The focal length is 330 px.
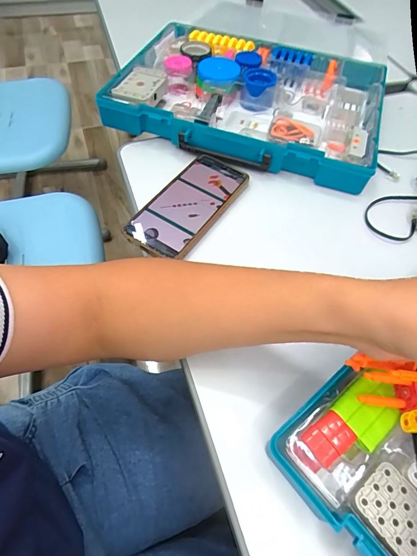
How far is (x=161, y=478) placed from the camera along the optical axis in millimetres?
369

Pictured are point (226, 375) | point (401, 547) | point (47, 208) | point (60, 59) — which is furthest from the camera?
point (60, 59)

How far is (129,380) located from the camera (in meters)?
0.450

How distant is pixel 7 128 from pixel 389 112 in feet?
3.022

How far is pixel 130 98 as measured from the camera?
0.418m

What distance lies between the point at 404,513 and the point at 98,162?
1.320 meters

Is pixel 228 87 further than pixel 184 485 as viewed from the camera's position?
Yes

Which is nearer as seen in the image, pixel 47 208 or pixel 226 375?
pixel 226 375

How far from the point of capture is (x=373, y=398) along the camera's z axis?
0.768 ft

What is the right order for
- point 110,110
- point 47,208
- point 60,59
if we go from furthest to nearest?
point 60,59, point 47,208, point 110,110

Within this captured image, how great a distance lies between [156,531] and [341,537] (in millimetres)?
229

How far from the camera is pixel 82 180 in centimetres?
130.9

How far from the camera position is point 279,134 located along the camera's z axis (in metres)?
0.396

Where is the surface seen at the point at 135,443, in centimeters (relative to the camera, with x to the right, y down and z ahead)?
(-8.3, 18.7, 37.5)

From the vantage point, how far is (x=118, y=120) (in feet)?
1.402

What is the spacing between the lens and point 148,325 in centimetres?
26.2

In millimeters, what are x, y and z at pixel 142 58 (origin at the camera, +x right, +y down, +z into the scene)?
(-92, -306, 460)

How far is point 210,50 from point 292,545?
57.1 centimetres

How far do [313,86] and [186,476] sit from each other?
555 millimetres

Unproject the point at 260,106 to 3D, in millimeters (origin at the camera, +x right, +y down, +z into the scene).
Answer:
(73, -239, 460)

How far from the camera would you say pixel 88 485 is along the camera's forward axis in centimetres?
34.4

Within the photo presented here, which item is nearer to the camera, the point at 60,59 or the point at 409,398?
the point at 409,398

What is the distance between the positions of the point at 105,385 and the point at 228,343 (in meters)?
0.232
